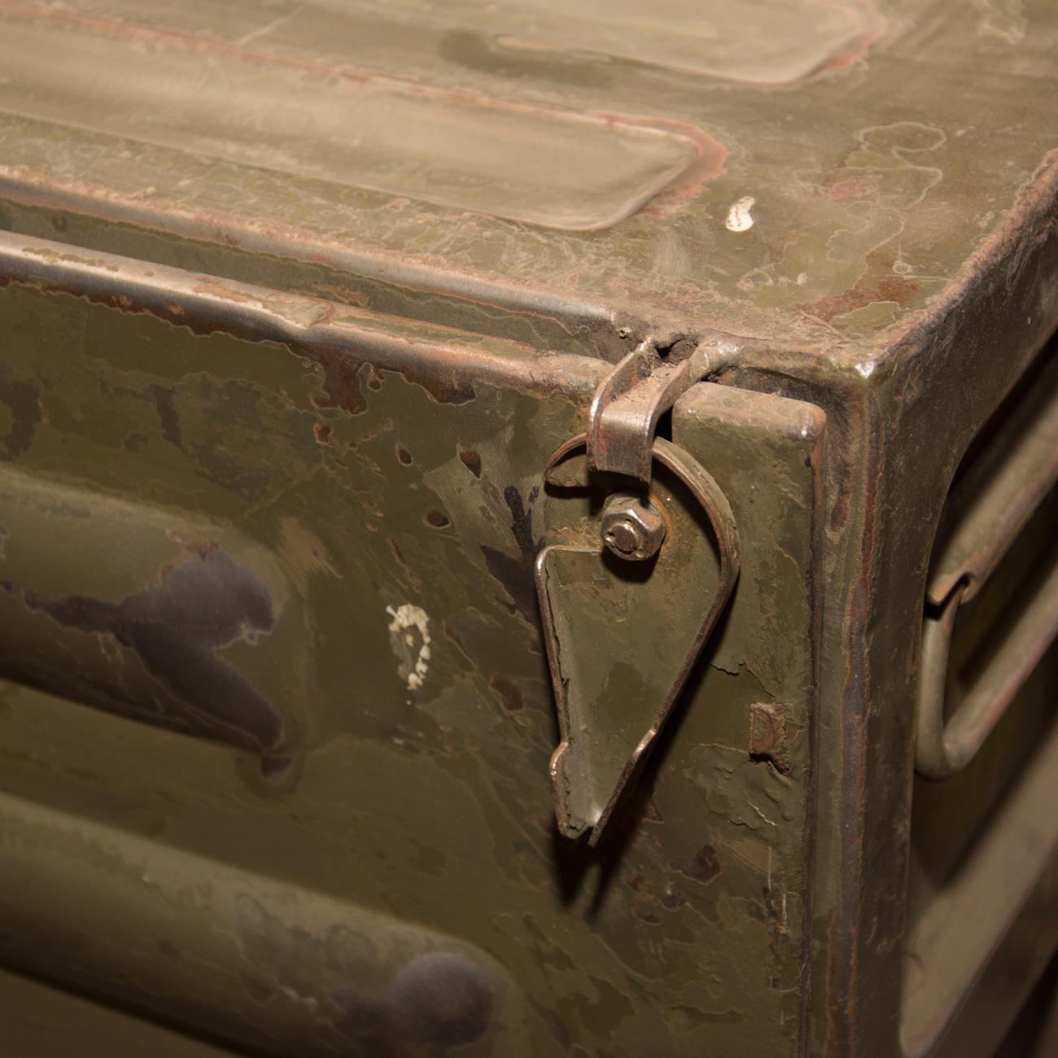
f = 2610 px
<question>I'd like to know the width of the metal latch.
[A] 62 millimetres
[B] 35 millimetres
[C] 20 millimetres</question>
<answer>[B]</answer>
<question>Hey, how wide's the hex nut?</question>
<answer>11 millimetres.</answer>
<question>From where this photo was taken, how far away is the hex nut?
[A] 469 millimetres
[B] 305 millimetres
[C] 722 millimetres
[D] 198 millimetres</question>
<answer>[A]</answer>
